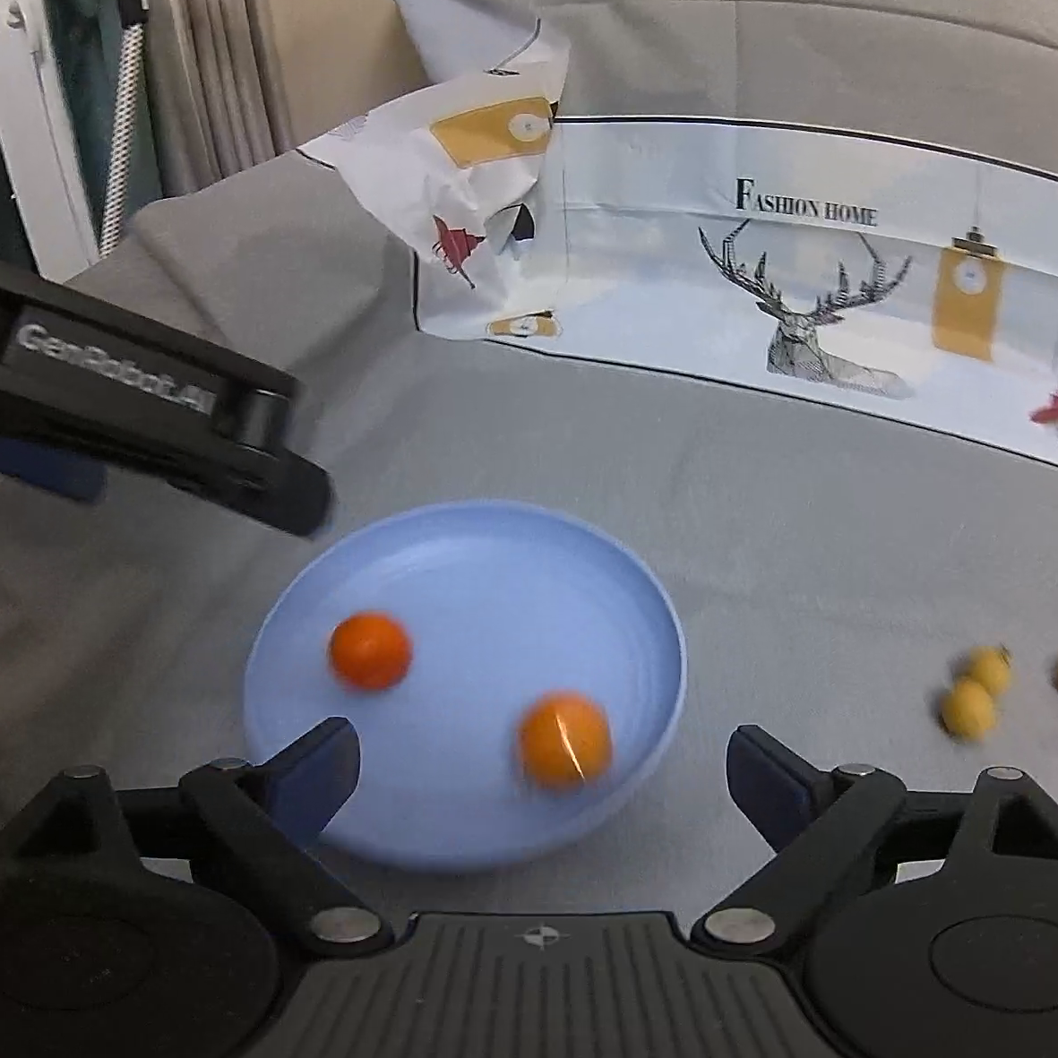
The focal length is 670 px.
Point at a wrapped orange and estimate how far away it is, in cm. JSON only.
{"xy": [564, 741], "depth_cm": 24.8}
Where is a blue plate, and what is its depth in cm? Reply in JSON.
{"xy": [461, 546], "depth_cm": 35.3}
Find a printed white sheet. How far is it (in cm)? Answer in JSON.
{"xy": [864, 269], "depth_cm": 49.8}
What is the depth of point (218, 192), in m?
0.358
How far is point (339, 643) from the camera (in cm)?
28.9
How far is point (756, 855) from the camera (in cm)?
24.0
